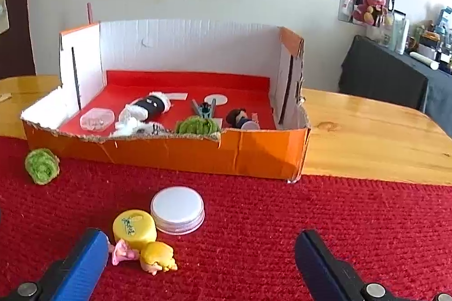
Input: Need depth of the white round lid near (178,207) from the camera. No need to be exact.
Output: Roughly 20 centimetres.
Input: Determine whether the white round lid near (178,207) is narrower than 8 centimetres. Yes or no?
Output: Yes.
Input: Find the depth of the box near (192,51). No need to be exact.
Output: Roughly 39 centimetres.
Input: If I drew a straight line from the white round lid near (178,207) to the box near (192,51), how long would it be? No need to be exact.
Output: Roughly 27 centimetres.
